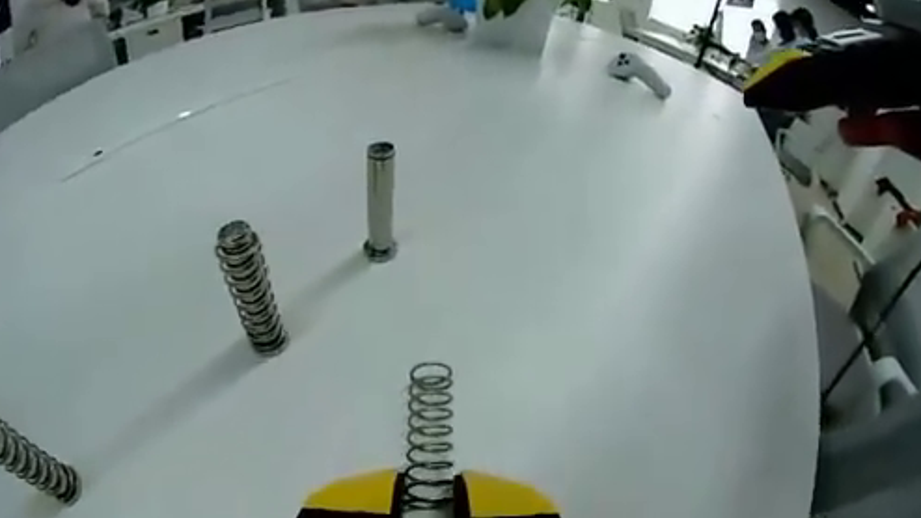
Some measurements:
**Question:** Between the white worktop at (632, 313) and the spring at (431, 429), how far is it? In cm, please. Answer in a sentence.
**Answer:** They're about 12.0 centimeters apart.

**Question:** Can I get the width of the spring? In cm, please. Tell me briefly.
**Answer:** 1.7 centimeters or so.

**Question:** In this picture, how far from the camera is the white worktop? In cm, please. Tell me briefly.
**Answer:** 18.5 centimeters, roughly.

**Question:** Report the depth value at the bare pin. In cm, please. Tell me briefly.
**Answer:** Around 17.1 centimeters.

